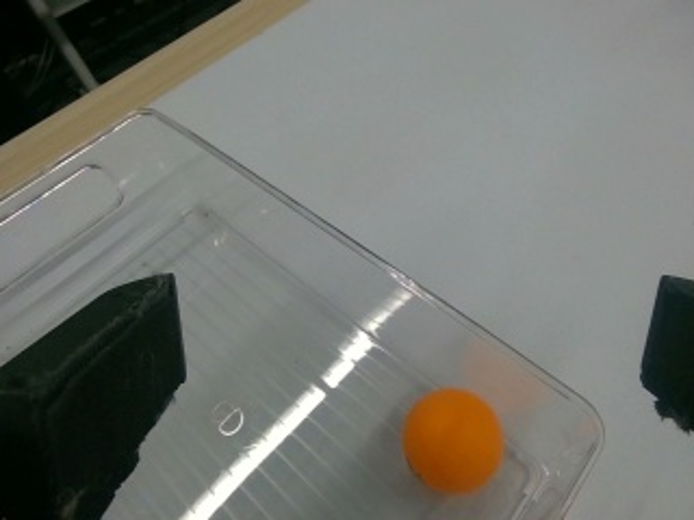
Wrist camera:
Depth estimate for the ball near (454,440), please. (Unit: millimetres) Format: JSON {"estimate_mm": 178}
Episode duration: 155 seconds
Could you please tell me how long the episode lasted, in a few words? 155 seconds
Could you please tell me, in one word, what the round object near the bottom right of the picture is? Ball
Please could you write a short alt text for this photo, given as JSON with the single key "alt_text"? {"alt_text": "An orange ball in a clear plastic tray on a white surface, seen between two dark gripper fingers."}
Please estimate how far point (148,300) lies from the ball near (454,440). (Unit: millimetres) Format: JSON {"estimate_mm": 140}
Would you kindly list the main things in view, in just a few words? Clear plastic tray, orange ball, dark gripper fingers, white surface, wooden edge
Is point (341,410) nearer to the point the photo was taken from than point (148,300)? Format: JSON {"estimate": false}
